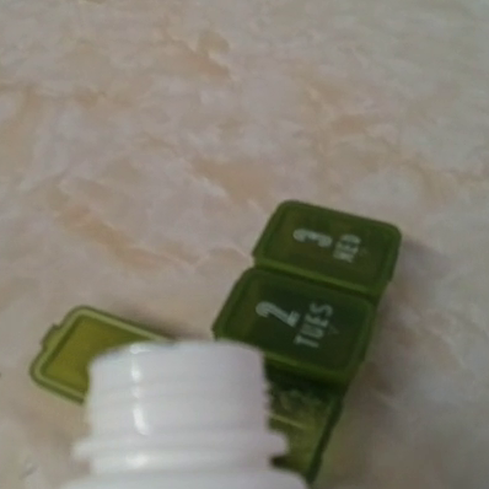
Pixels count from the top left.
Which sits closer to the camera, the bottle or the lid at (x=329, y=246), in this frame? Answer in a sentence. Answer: Out of the bottle and the lid at (x=329, y=246), closest to the camera is the bottle.
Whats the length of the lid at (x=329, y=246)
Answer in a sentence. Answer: Measured end to end, the lid at (x=329, y=246) is approximately 4.1 cm.
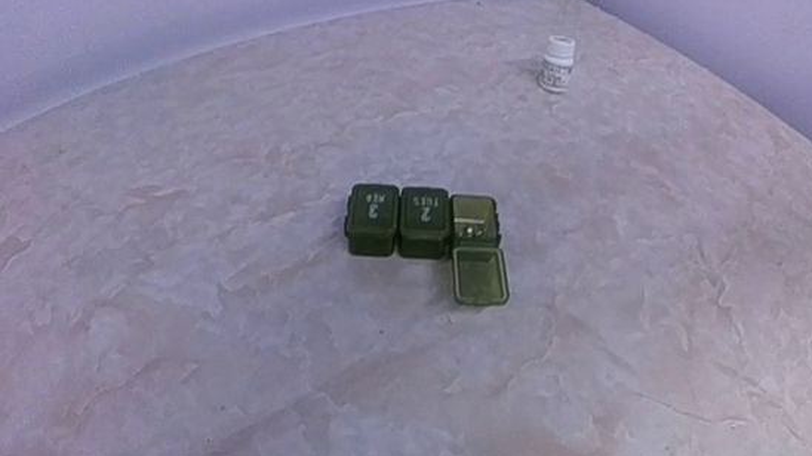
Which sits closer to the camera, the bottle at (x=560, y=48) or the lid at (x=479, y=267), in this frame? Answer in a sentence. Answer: Out of the bottle at (x=560, y=48) and the lid at (x=479, y=267), closest to the camera is the lid.
